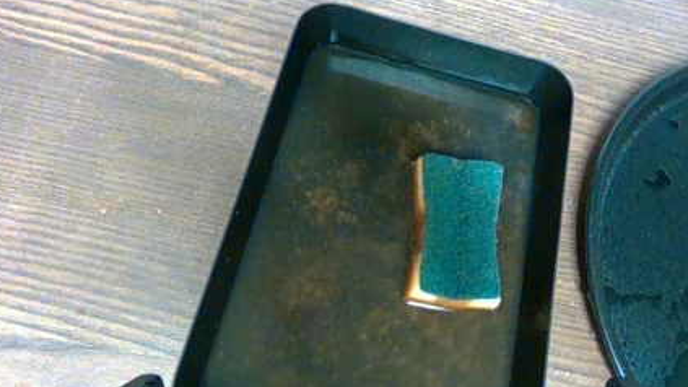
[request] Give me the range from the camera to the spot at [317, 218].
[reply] ~33.5 centimetres.
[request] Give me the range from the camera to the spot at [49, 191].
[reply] ~33.4 centimetres.
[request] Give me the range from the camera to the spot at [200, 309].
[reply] ~27.8 centimetres.
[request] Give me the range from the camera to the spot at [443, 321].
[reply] ~31.5 centimetres.
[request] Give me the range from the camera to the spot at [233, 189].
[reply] ~34.1 centimetres.
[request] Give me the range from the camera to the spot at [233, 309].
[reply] ~31.0 centimetres.
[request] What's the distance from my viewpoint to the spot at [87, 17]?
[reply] ~38.5 centimetres.
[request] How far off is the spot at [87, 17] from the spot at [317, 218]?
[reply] ~21.8 centimetres.
